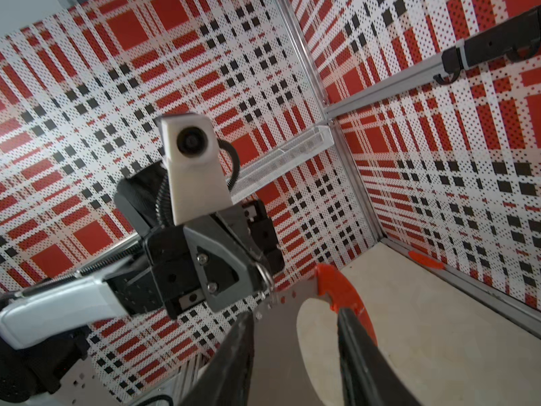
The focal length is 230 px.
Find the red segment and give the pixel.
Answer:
(338,288)

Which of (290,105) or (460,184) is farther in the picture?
(290,105)

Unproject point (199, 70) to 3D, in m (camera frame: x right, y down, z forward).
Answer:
(-0.194, -0.347, 0.656)

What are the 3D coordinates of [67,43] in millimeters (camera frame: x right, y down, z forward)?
(-490, -364, 606)

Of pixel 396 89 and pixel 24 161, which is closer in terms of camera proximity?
pixel 396 89

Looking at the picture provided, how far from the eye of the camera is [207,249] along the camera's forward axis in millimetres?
164

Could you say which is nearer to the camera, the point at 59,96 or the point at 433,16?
the point at 433,16

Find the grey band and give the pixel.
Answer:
(275, 344)

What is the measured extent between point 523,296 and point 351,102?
529 millimetres

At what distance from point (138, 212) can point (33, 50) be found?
648 millimetres

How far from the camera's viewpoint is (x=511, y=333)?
365 mm

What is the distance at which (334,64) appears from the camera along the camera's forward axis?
576 mm

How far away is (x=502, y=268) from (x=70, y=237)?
1.06m

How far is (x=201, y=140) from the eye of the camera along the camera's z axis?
7.02 inches

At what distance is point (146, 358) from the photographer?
0.78 meters

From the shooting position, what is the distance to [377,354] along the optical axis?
0.07 metres

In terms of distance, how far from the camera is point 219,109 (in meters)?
0.68

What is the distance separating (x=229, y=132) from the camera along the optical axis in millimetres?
699

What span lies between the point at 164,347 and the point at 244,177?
1.909 ft
